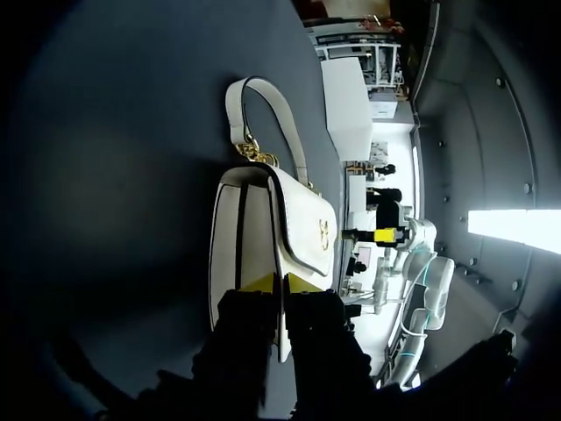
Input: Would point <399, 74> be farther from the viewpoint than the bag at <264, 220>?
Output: Yes.
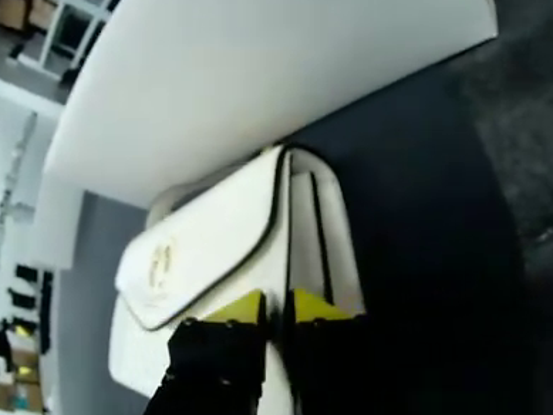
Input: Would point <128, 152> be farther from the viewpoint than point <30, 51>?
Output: No.
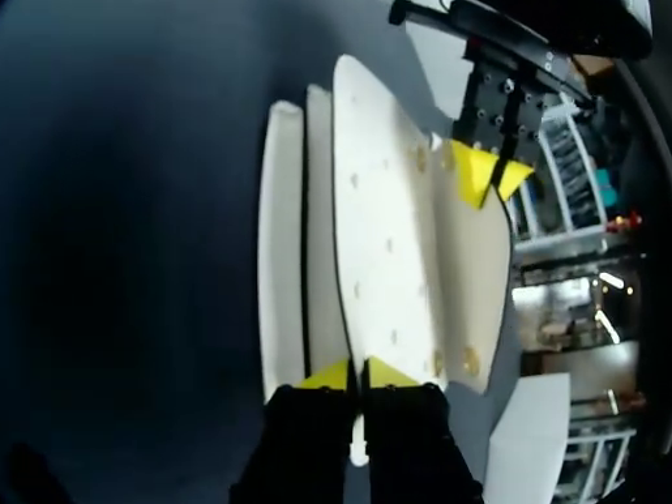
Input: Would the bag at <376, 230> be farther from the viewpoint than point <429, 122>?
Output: No.
